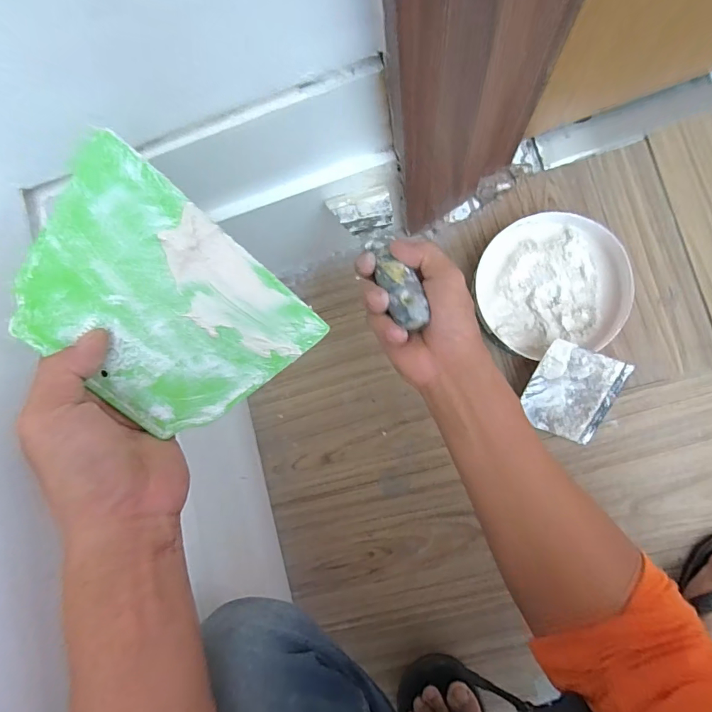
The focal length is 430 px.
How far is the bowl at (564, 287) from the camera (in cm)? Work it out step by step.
Edge pixels: (473, 286), (634, 286)
True size across the line of sight ~ 19.8 cm
Size in the image = 634 - 473 = 161 px
Depth = focal length * true size / size in the image = 430 * 19.8 / 161 = 52.9 cm
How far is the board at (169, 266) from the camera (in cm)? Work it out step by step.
Edge pixels: (80, 146), (308, 351)
True size across the line of sight ~ 18.9 cm
Size in the image = sqrt((308 - 80)**2 + (351 - 146)**2) = 307 px
Depth = focal length * true size / size in the image = 430 * 18.9 / 307 = 26.5 cm
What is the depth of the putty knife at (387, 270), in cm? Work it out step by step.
Edge pixels: (348, 193), (425, 327)
True size across the line of sight ~ 13.4 cm
Size in the image = sqrt((425 - 348)**2 + (327 - 193)**2) = 155 px
Depth = focal length * true size / size in the image = 430 * 13.4 / 155 = 37.2 cm
